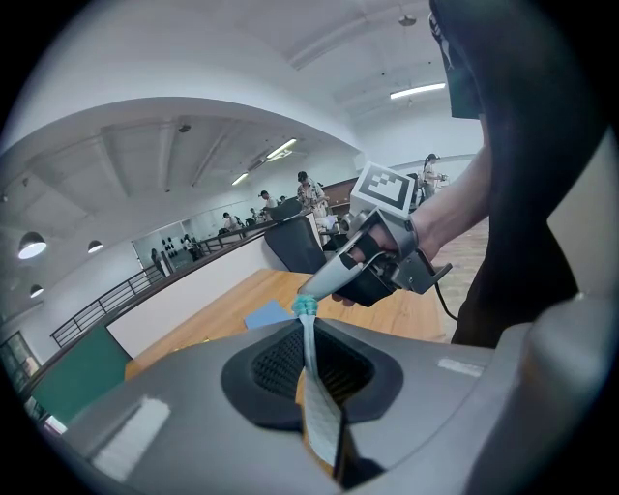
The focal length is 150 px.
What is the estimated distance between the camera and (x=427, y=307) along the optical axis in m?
0.344

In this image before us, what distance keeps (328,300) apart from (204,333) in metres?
0.540

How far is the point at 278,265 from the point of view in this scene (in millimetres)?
1124

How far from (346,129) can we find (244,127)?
8.122 ft

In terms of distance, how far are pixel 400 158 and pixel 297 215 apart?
3.796m

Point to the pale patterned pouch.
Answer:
(318, 397)

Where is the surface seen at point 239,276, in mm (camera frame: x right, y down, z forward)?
(-446, 191, 866)

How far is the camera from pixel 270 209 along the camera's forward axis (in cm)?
98.7

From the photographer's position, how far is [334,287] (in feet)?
0.509

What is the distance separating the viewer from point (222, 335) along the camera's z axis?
0.458 meters

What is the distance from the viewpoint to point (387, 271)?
172mm

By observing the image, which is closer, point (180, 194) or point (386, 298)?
point (386, 298)

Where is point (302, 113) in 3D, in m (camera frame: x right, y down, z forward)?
(-0.100, -1.821, 1.591)

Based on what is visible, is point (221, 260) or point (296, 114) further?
point (296, 114)

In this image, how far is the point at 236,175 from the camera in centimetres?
551.7

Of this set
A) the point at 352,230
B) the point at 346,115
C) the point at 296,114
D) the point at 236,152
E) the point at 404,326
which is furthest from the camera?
the point at 236,152

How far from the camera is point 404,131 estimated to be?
9.115ft

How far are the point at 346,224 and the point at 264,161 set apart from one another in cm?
521.8
